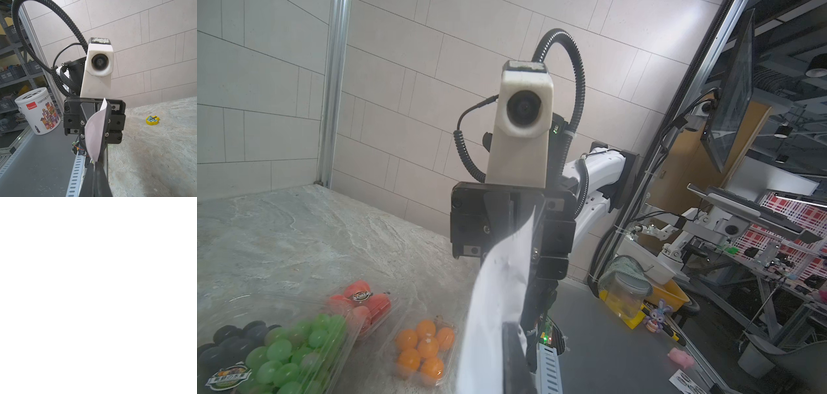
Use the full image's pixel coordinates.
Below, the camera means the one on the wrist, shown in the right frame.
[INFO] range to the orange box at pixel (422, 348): 326 mm.
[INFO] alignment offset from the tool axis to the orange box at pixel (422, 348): Left by 119 mm, down by 234 mm.
